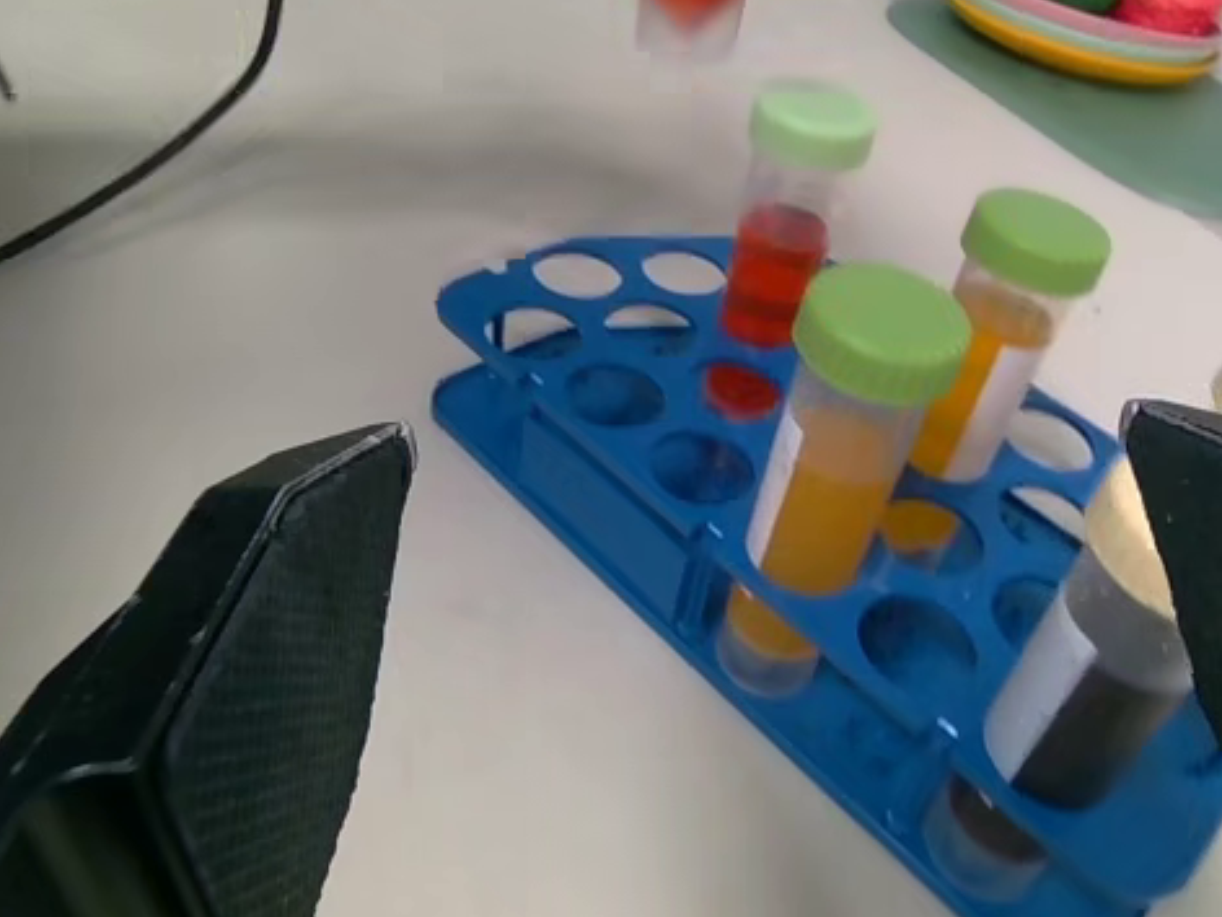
- Jaw opening for the green cap @ column 878, row 332?
(A) 2.4 in
(B) 0.3 in
(C) 1.2 in
(D) 0.6 in
- C
- I'm trying to tell which is farther from the camera, the green cap @ column 878, row 332 or the test tube @ column 1034, row 255.
(A) the test tube
(B) the green cap
- A
